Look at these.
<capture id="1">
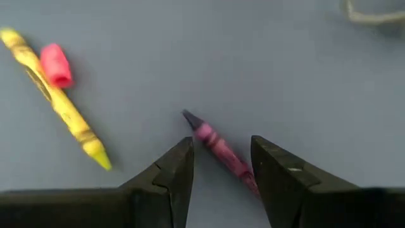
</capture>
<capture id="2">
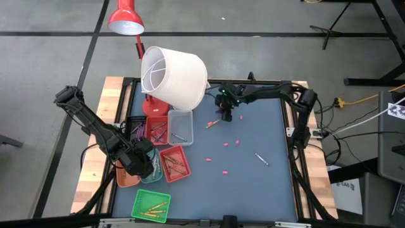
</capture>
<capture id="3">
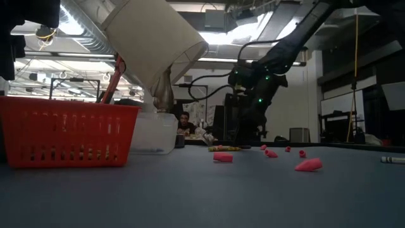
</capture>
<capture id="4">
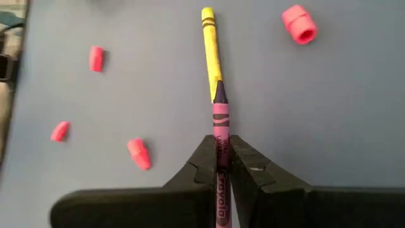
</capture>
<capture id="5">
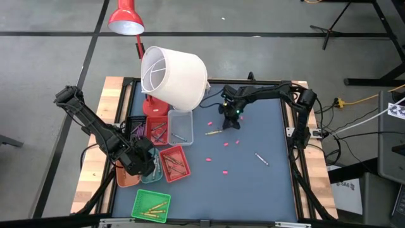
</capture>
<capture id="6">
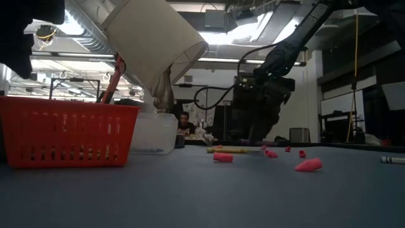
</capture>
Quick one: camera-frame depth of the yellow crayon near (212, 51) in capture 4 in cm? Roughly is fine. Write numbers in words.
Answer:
Fourteen centimetres.
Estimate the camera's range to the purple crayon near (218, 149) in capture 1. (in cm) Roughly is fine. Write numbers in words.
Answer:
Eleven centimetres.
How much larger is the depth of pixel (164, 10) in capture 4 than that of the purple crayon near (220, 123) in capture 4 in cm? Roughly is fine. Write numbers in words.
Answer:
Eight centimetres.
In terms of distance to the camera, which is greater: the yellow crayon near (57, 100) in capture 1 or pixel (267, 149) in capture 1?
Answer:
The yellow crayon near (57, 100) in capture 1.
